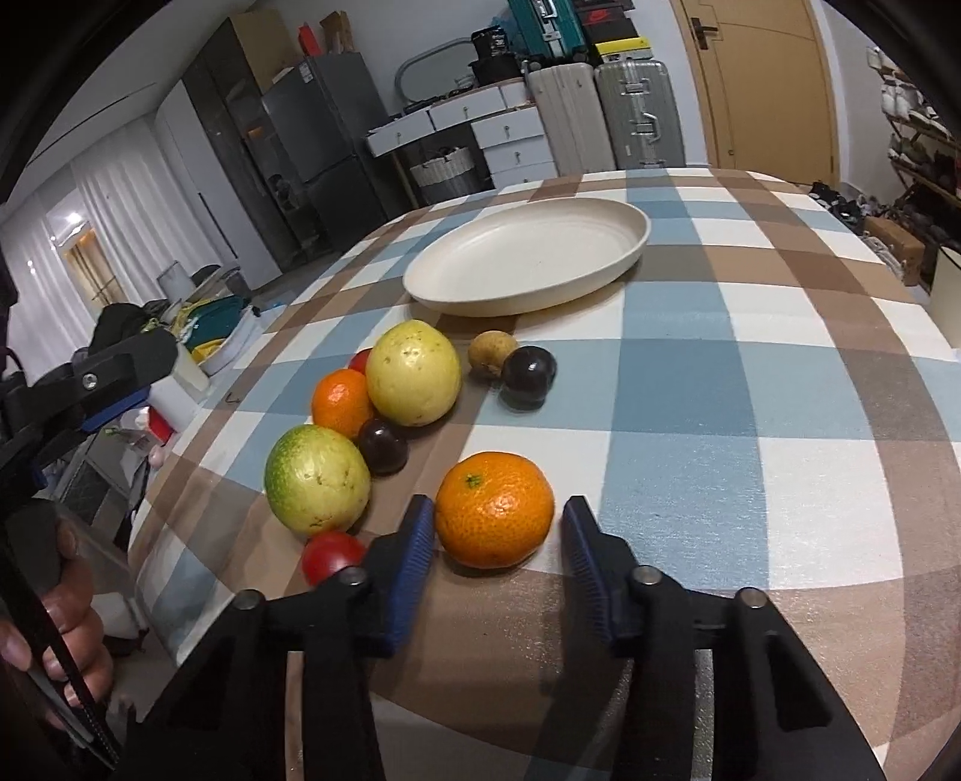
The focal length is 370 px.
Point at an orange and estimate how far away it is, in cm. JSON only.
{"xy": [495, 500], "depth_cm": 11.1}
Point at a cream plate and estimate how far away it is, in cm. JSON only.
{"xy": [542, 253], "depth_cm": 28.5}
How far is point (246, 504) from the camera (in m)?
0.19
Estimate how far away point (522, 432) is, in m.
0.17
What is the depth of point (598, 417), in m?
0.16
